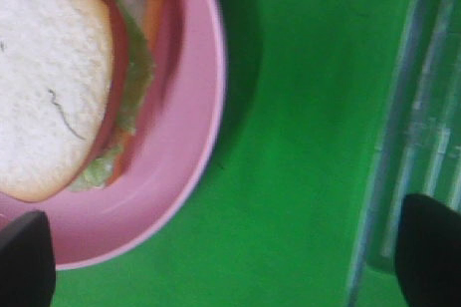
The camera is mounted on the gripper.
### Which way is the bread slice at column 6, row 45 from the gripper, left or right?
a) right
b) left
b

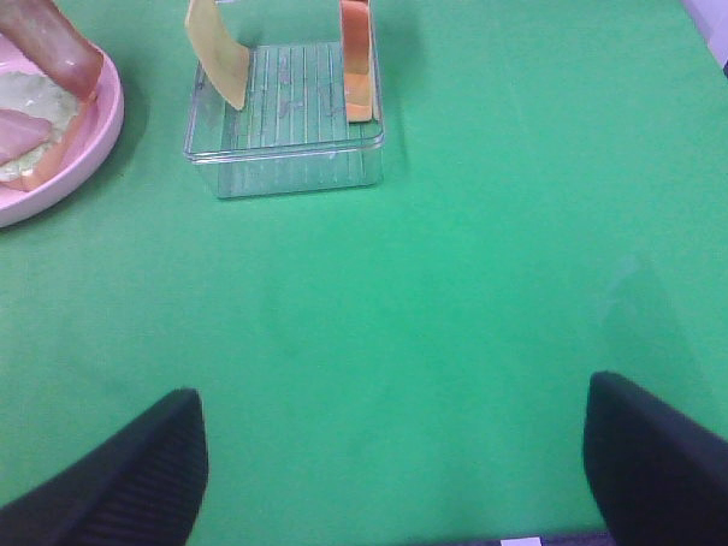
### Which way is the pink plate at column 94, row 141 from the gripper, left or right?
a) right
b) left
b

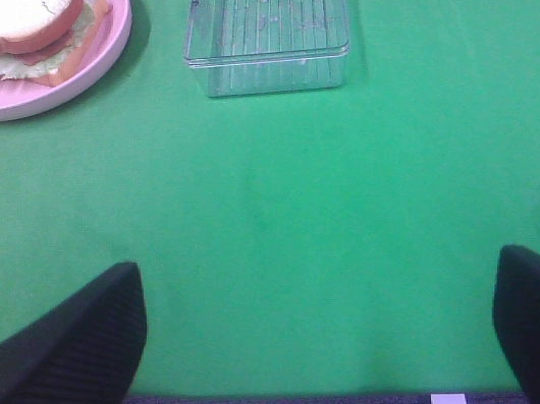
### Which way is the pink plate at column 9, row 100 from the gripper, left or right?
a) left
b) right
a

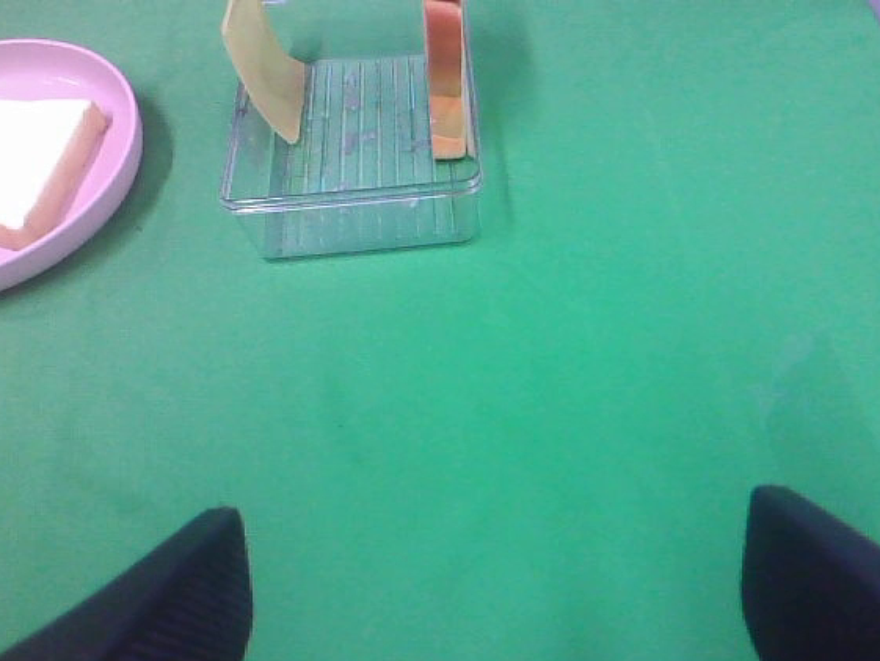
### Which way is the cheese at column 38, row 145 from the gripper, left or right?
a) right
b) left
b

